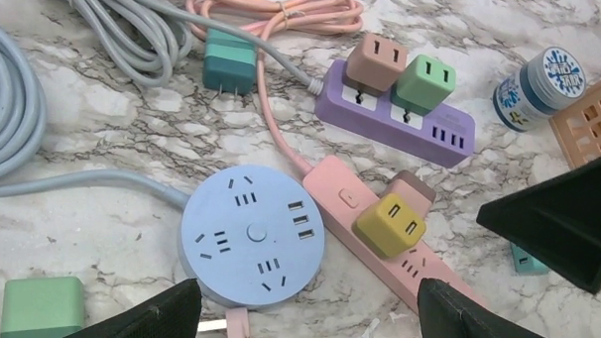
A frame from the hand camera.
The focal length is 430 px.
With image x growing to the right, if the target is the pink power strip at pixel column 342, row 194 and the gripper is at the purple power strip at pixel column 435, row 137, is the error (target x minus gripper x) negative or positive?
negative

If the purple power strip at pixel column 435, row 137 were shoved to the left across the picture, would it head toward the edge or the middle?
the middle

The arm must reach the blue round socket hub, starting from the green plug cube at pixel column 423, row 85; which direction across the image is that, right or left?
left

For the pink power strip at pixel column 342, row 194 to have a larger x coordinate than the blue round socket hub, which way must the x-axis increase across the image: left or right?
right

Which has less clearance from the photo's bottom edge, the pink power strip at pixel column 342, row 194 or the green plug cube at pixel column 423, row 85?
the pink power strip

